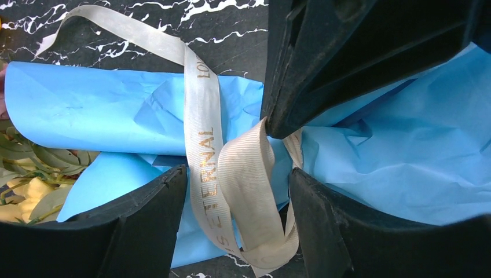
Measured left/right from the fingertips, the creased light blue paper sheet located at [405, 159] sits 8 cm to the right.
